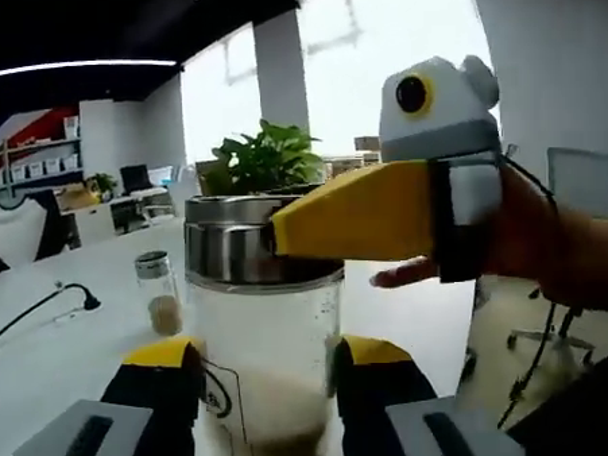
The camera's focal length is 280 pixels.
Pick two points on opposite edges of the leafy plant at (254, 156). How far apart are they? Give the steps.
True span ≈ 36.5 cm
Endpoints: (214, 161), (312, 151)
Apparent span = √((312 - 214)² + (161 - 151)²) = 99 px
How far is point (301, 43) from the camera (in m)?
2.498
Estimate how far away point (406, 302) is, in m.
0.410
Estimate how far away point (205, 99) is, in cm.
375.0
